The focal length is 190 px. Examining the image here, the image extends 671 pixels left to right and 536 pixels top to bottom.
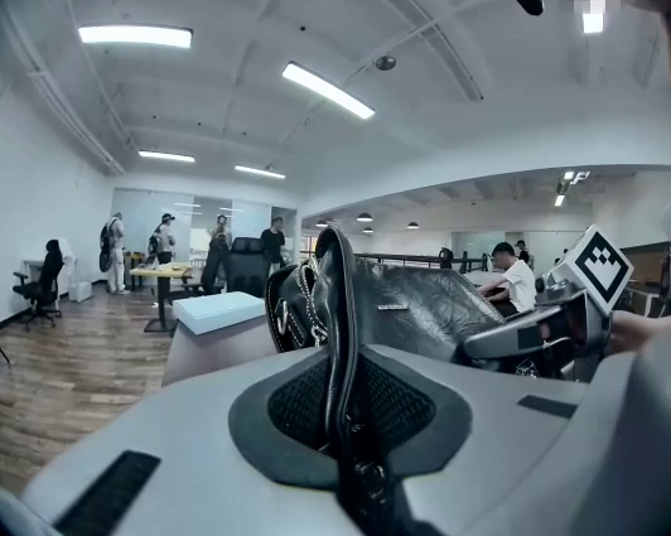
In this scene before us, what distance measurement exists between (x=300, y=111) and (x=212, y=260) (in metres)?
3.292

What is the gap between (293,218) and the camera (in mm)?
6209

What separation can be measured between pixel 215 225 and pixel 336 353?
585.0cm

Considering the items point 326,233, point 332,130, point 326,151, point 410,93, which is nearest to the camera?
point 326,233

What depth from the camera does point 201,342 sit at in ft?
1.722

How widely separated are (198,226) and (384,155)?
16.243ft

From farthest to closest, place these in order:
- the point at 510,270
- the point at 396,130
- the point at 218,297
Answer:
the point at 396,130, the point at 510,270, the point at 218,297

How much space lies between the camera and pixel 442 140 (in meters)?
2.386

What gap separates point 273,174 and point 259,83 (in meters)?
2.170

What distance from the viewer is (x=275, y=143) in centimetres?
429.3

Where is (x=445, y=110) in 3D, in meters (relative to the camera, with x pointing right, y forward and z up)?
(1.789, 2.214, 2.543)

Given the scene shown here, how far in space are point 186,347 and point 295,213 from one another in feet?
20.085

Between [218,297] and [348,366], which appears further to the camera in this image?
[218,297]

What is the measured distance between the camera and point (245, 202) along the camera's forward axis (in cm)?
515.0

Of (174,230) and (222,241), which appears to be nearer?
(222,241)

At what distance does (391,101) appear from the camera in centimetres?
241.8

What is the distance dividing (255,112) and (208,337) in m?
4.392

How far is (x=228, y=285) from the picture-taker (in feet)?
5.905

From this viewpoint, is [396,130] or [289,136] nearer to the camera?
[396,130]

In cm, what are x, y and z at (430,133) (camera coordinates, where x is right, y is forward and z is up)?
(157.8, 249.7, 222.9)

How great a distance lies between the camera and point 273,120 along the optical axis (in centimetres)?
335.4

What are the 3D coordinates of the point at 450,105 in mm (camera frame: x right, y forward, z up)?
(1859, 2135, 2607)

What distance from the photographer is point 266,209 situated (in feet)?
18.242
